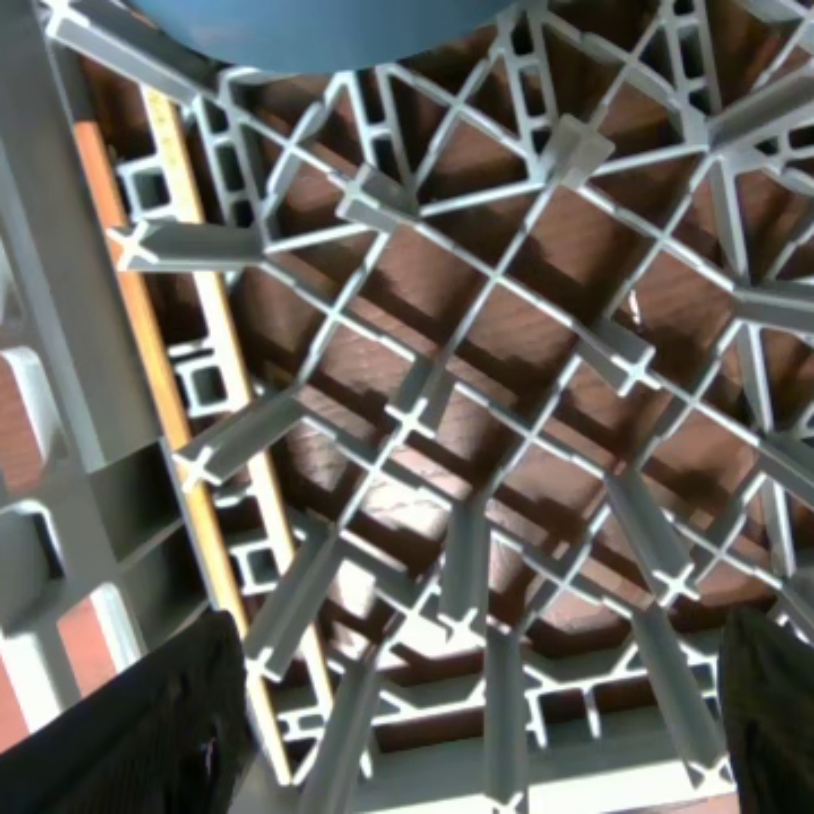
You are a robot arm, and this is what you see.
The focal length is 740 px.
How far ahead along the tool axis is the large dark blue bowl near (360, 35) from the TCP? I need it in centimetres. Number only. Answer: 11.8
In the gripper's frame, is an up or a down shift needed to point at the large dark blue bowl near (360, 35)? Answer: up
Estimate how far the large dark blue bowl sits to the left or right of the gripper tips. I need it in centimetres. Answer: 2.5 left
